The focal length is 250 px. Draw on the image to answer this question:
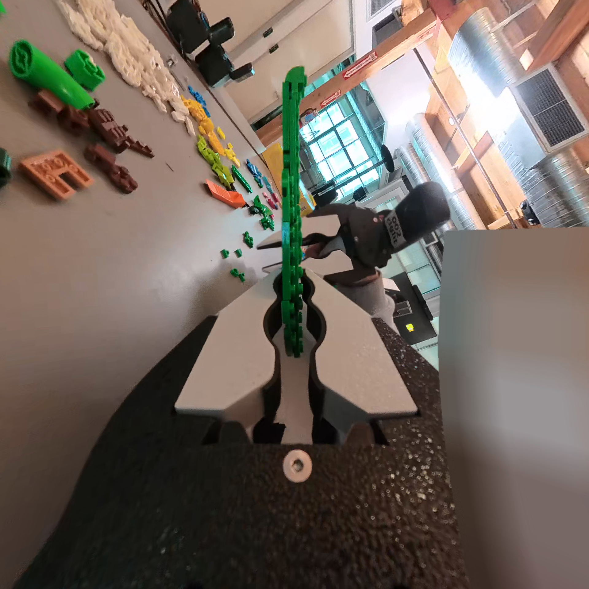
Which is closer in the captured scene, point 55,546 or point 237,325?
point 55,546

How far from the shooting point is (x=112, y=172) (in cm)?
13.6

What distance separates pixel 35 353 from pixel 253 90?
18.016 feet

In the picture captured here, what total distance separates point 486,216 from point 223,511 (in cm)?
593.4

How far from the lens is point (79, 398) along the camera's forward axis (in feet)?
0.270

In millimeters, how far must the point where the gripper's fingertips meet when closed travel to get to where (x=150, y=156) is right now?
141

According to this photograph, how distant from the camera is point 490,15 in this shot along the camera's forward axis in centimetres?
224.3

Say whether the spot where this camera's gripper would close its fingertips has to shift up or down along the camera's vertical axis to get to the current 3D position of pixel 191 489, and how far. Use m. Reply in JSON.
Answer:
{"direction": "down", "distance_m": 0.052}

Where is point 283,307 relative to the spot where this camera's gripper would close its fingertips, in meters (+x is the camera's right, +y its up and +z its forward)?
(-0.005, -0.021, -0.044)

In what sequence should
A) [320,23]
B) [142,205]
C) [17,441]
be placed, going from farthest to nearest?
1. [320,23]
2. [142,205]
3. [17,441]

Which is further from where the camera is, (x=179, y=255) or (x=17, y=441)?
(x=179, y=255)

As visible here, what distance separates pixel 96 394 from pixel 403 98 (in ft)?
18.847

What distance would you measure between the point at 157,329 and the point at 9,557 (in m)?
0.079

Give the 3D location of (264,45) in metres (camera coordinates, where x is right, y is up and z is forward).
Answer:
(-0.443, 3.649, 3.622)

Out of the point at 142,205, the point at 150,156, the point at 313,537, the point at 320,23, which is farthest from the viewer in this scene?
the point at 320,23

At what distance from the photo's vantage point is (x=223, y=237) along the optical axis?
9.47 inches

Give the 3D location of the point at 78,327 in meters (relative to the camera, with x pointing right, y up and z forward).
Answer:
(-0.080, -0.012, 0.091)

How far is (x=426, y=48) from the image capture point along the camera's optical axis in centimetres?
409.4

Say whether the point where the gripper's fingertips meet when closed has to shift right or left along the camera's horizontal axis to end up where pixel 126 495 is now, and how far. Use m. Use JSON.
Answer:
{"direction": "left", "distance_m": 0.031}

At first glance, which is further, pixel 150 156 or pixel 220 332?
pixel 150 156

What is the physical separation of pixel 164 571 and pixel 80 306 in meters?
0.093

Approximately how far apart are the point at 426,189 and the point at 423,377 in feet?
0.704

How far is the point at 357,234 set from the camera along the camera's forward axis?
28.7cm

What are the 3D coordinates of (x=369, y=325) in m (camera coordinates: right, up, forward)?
(0.028, -0.012, 0.091)

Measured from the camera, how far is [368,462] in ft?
0.165

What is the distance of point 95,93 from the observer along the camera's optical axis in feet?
0.518

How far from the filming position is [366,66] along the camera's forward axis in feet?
10.314
